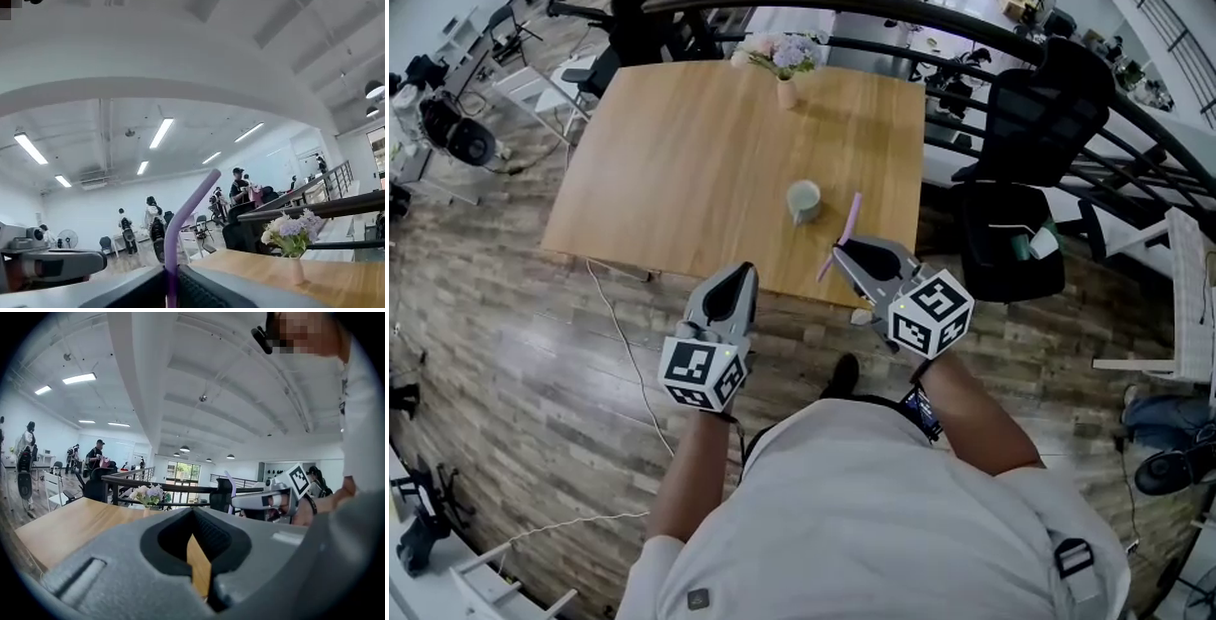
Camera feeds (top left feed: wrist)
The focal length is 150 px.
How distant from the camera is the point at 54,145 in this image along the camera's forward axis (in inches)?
119.36

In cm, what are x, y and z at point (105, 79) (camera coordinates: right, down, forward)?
(-58.8, -55.0, 97.4)

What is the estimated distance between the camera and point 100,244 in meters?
4.41

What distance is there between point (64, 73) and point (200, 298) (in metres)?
1.33

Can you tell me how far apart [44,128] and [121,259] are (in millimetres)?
4362

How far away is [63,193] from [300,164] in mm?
8889

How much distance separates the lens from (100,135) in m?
3.48

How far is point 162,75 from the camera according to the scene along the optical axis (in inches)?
47.19

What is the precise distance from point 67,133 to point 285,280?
4.20 meters

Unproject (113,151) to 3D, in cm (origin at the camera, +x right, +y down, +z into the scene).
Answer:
(-262.7, -15.5, 479.0)

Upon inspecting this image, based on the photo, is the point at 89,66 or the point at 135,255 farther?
the point at 135,255

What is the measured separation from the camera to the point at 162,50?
1356mm

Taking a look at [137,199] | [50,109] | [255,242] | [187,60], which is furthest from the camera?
[137,199]

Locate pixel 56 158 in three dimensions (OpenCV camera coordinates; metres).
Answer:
(-3.968, -0.073, 3.532)

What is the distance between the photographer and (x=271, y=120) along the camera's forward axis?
5265 mm

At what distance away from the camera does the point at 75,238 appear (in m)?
4.08

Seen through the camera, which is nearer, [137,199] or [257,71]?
[257,71]

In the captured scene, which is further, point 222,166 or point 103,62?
point 222,166

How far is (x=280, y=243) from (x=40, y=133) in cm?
416.4

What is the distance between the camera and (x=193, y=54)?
155.6 centimetres

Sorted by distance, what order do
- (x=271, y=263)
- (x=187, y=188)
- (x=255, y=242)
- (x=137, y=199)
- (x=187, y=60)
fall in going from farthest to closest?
(x=187, y=188) → (x=137, y=199) → (x=187, y=60) → (x=255, y=242) → (x=271, y=263)

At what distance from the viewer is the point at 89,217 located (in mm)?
4708

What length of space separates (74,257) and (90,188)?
6.43 meters
